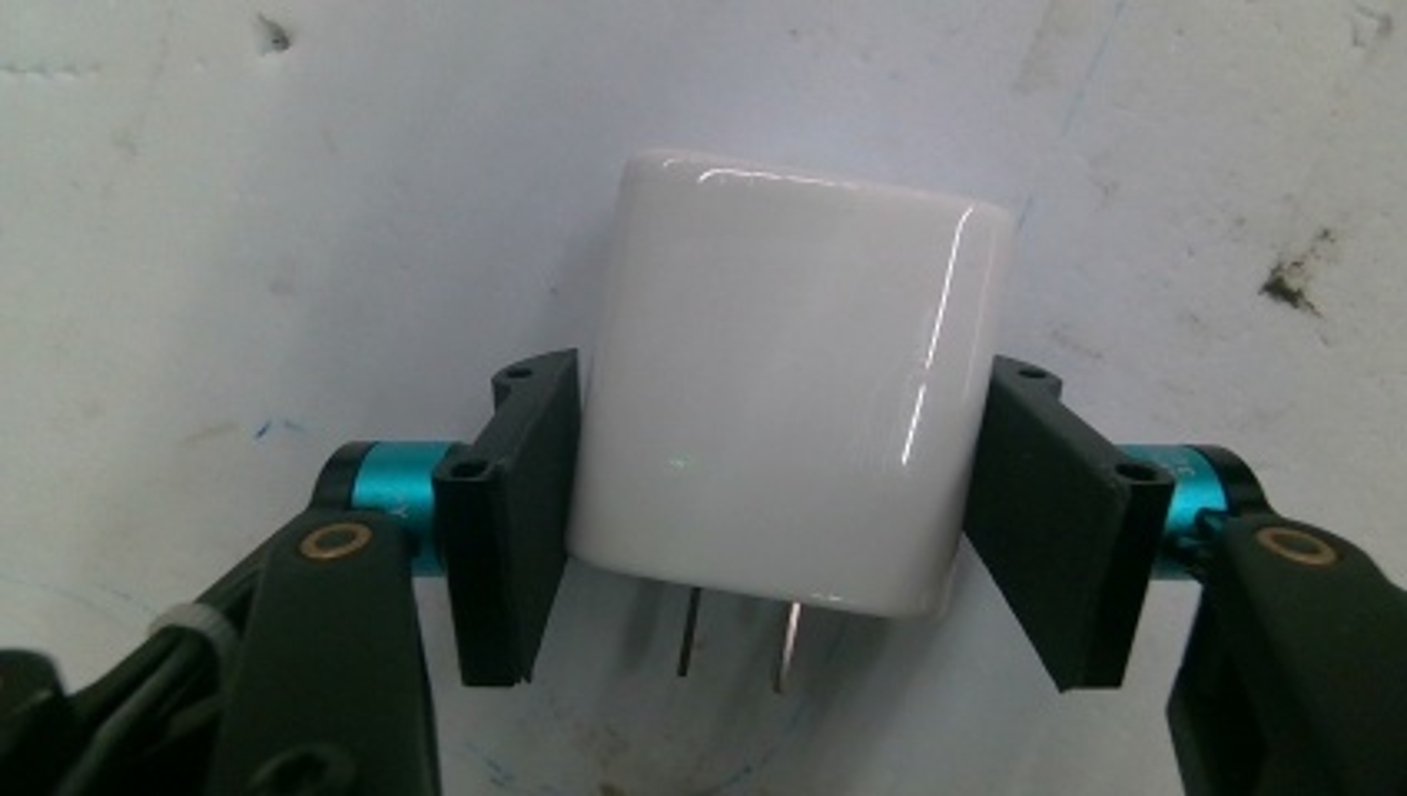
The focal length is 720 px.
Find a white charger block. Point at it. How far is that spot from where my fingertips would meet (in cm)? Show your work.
Where the fingertips would meet: at (765, 446), depth ≈ 11.4 cm
White charger block: at (794, 363), depth ≈ 7.7 cm
Ahead = object depth - fingertip depth = 7.7 - 11.4 = -3.7 cm
Right of the fingertips ≈ 0.0 cm
Down from the fingertips ≈ -1.1 cm
Straight-line distance = √(ahead² + right² + down²) = √((-3.7)² + 0.0² + (-1.1)²) = 3.9 cm
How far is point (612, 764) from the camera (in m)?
0.11
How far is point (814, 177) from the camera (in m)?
0.08
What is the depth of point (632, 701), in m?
0.11
